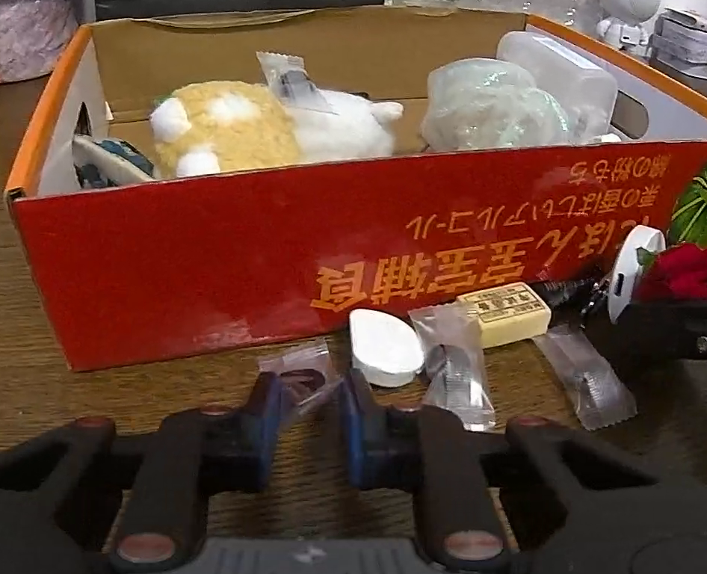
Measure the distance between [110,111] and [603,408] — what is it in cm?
32.6

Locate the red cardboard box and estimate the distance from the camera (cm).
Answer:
(241, 263), 16.5 cm

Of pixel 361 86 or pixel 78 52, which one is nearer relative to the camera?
pixel 78 52

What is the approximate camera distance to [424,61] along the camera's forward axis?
0.380 m

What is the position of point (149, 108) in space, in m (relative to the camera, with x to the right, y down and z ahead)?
(-0.133, -0.116, 0.335)

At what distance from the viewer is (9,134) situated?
32.4cm

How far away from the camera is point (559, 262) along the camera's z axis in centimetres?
21.8

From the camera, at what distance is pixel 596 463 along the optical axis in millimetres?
83

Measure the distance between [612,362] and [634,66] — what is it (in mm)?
208

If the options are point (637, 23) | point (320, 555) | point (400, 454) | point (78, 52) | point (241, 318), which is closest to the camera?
point (320, 555)

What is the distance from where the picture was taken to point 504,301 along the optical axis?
0.204 m

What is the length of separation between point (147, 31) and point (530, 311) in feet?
0.903

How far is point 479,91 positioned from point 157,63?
0.211 meters

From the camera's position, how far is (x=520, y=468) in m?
0.087

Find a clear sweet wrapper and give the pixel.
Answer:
(297, 379)

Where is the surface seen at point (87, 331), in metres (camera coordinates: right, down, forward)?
(-0.084, 0.015, 0.163)

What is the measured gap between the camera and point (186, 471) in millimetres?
78

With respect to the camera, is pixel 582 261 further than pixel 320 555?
Yes

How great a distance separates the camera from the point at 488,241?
0.194m
